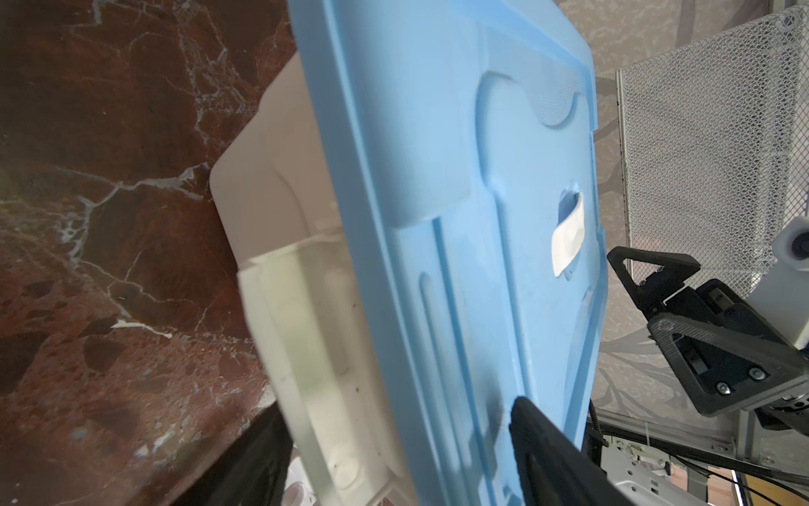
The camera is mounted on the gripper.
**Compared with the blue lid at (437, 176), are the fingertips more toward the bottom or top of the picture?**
bottom

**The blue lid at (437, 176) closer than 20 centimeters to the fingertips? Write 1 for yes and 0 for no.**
1

